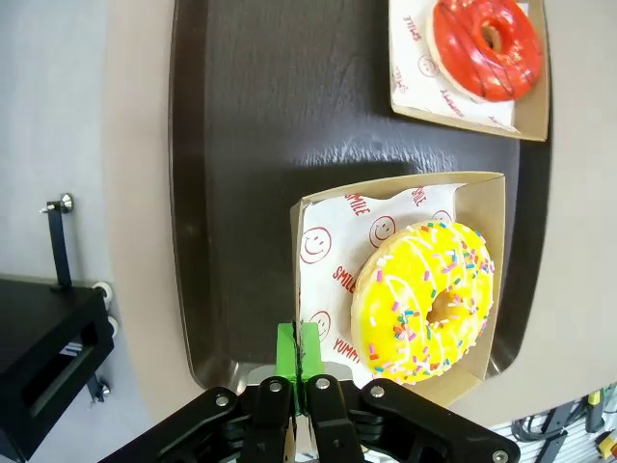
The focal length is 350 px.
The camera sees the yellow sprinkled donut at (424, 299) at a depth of 15.0 centimetres.
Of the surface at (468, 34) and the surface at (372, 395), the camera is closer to the surface at (372, 395).
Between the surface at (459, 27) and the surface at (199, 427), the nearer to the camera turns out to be the surface at (199, 427).
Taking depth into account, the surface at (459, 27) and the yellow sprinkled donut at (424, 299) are 17.9 centimetres apart.
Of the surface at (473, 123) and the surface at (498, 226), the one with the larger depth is the surface at (473, 123).
